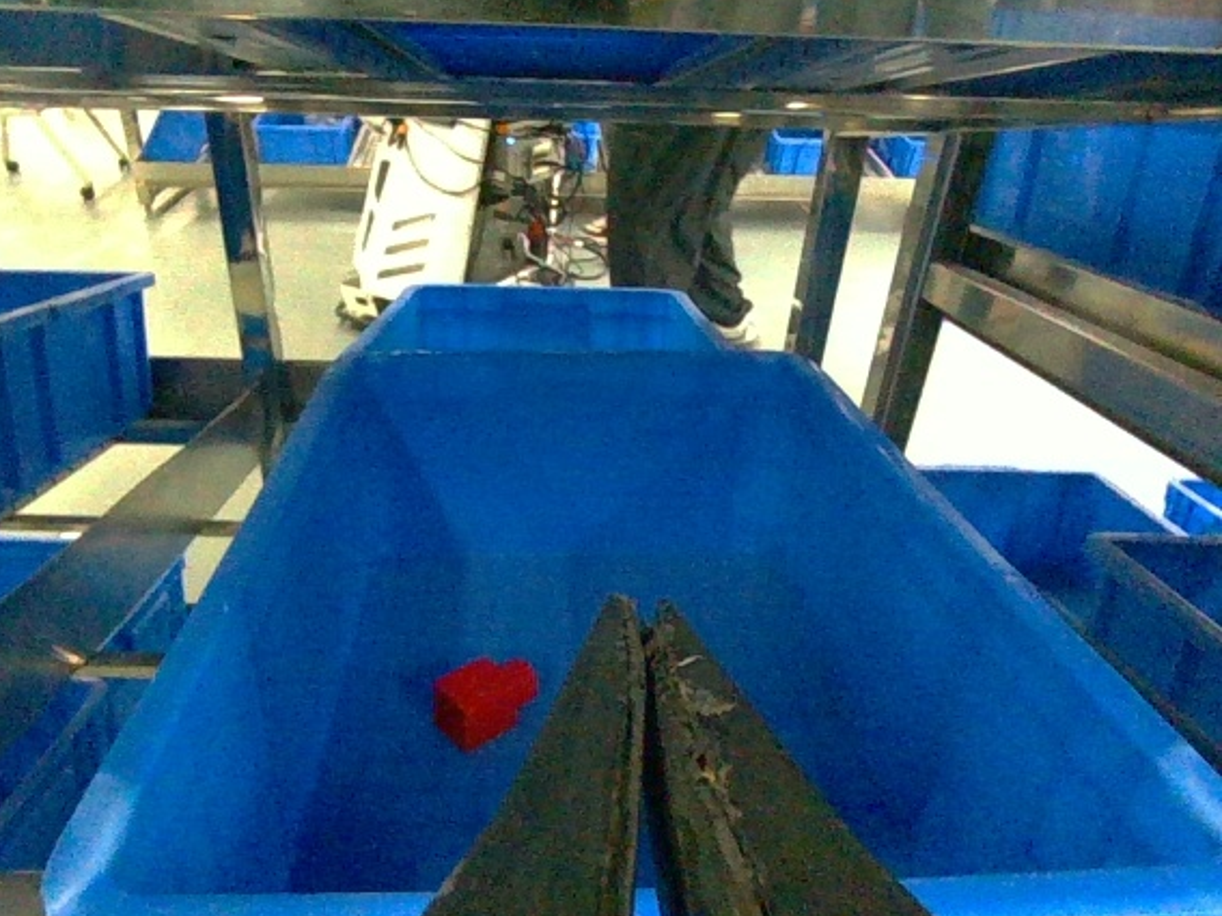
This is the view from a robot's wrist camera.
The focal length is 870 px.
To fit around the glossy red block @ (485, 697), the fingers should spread 4.3 centimetres.
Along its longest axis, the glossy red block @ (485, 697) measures 6.6 centimetres.
